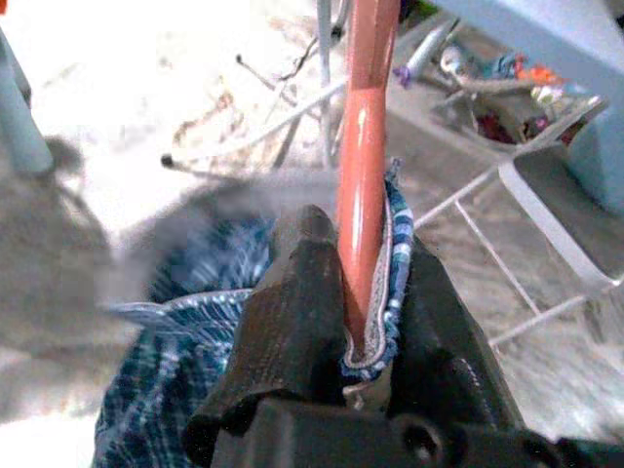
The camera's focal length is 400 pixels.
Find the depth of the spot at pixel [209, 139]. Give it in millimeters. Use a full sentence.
The z-distance from the camera to the spot at pixel [209, 139] is 1112 mm.
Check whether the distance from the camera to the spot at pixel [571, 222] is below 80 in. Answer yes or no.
yes
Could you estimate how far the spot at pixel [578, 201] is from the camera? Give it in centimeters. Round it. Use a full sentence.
The camera is separated from the spot at pixel [578, 201] by 95 cm.
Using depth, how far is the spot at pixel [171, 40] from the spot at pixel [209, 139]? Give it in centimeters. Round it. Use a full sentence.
Taking depth into account, the spot at pixel [171, 40] and the spot at pixel [209, 139] are 41 cm apart.
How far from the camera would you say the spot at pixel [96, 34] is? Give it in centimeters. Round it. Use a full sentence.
The spot at pixel [96, 34] lies at roughly 116 cm from the camera.
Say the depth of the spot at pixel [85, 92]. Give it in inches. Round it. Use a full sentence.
The spot at pixel [85, 92] lies at roughly 41 in from the camera.
